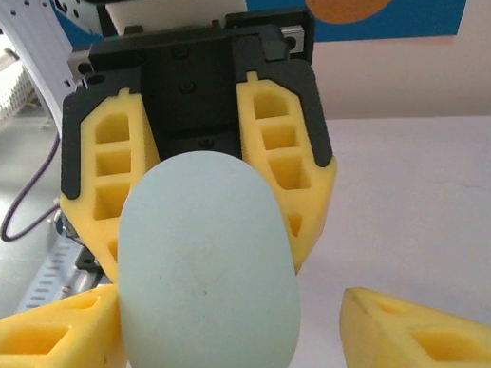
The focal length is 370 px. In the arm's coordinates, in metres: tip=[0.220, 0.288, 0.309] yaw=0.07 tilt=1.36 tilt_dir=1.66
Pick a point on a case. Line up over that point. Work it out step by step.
Case: at (207, 276)
Going straight down, the gripper lands at: (239, 304)
Gap right in the image ~ -0.005 m
Gap up in the image ~ -0.003 m
Image right, in the arm's axes = (cos(yaw), sin(yaw)) = (cos(0.07), sin(0.07)) = (0.998, 0.070)
Image up, in the arm's axes = (-sin(yaw), cos(yaw)) = (-0.070, 0.998)
Move = gap right * image right + gap up * image up = -0.005 * (0.998, 0.070) + (-0.003) * (-0.070, 0.998) = (-0.005, -0.003) m
Goal = tip + move = (0.220, 0.288) + (-0.005, -0.003) = (0.215, 0.285) m
Length of the move = sqrt((-0.005)**2 + (-0.003)**2) = 0.006 m
Already lined up (within 0.02 m)? 0.006 < 0.02, so yes
